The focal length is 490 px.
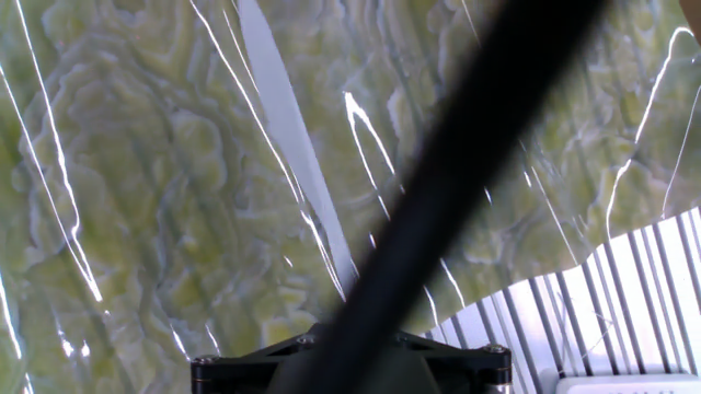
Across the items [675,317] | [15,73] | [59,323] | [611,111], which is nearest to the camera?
[15,73]

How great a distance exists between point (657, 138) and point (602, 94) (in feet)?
0.324

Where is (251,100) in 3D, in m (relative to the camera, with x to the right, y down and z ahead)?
(-0.120, -0.121, 0.575)

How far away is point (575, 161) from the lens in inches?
26.30

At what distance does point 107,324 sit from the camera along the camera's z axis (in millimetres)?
573

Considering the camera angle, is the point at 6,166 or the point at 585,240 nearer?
the point at 6,166

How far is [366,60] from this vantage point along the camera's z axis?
0.600 meters

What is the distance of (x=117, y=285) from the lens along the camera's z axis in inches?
22.46

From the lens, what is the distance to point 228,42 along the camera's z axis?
0.563 metres

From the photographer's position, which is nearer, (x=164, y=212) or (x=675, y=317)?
(x=164, y=212)

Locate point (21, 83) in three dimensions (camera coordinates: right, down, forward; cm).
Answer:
(-35.6, -12.9, 52.8)

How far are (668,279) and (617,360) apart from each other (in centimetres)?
13.9

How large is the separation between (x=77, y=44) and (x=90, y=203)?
6.77 inches

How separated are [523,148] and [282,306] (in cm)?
37.1

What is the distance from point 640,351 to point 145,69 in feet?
2.494

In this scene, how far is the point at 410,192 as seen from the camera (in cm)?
64.0

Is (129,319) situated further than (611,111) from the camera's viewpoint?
No

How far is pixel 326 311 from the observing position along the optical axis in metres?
0.622

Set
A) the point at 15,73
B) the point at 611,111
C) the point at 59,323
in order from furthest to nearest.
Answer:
the point at 611,111, the point at 59,323, the point at 15,73

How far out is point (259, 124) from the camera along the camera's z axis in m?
0.580

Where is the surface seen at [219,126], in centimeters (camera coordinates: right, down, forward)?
(-15.6, -9.0, 57.2)

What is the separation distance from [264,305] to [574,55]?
51.5cm

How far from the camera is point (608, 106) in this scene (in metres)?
0.671
